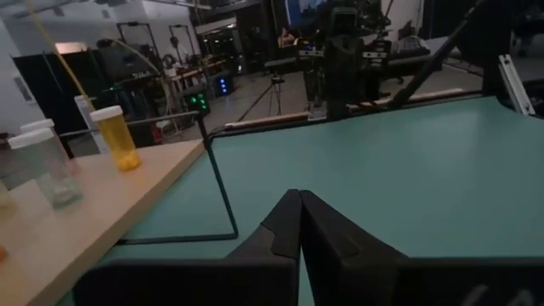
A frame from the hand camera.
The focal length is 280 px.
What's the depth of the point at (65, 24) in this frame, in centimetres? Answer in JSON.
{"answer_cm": 444.9}
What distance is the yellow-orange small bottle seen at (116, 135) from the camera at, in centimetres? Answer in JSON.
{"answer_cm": 26.5}
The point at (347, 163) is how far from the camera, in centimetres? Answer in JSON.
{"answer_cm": 50.2}
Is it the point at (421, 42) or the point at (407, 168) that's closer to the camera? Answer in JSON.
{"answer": "point at (407, 168)"}
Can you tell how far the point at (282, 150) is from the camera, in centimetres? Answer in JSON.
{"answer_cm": 62.5}
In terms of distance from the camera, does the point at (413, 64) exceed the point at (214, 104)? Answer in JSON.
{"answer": false}
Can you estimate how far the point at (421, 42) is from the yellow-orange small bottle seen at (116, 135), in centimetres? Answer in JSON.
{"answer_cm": 128.2}
